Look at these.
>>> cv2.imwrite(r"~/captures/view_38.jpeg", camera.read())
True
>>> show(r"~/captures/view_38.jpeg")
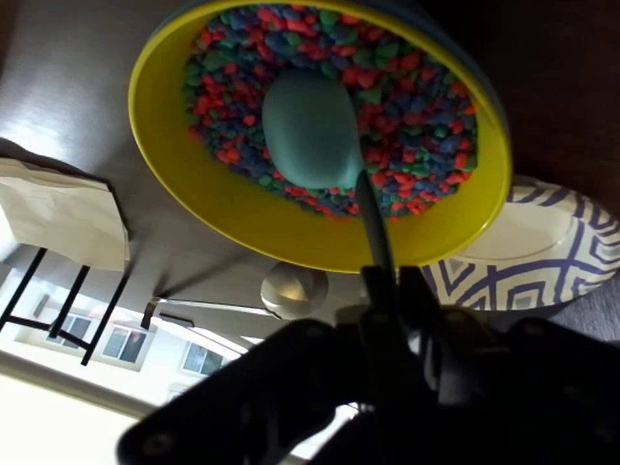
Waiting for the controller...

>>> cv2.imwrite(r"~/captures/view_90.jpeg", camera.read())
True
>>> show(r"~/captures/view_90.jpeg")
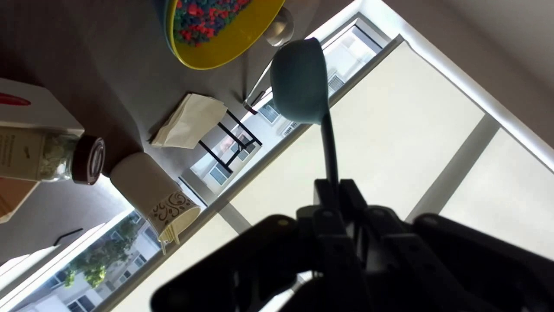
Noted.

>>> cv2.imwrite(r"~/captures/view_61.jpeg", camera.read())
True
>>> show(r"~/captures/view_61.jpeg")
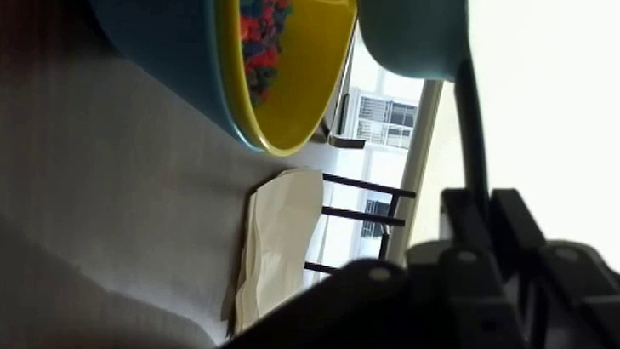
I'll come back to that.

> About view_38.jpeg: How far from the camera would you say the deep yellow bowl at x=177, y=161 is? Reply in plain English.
Maybe 271 mm.
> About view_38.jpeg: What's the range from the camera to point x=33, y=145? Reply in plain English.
Looks like 420 mm.
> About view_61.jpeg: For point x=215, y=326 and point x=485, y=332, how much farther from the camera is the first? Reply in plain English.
392 mm behind.
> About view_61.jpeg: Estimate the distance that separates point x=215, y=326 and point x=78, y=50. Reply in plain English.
Around 292 mm.
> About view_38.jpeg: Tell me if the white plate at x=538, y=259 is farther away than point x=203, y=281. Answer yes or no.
No.
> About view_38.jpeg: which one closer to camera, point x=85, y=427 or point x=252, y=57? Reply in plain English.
Point x=252, y=57 is the nearer one.
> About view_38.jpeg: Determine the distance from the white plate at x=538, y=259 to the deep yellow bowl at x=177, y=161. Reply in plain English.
About 249 mm apart.
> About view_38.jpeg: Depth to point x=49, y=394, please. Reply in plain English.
Close to 1062 mm.
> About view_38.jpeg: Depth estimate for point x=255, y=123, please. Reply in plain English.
255 mm, roughly.
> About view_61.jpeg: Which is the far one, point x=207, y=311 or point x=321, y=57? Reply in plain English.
Point x=207, y=311 is the more distant one.
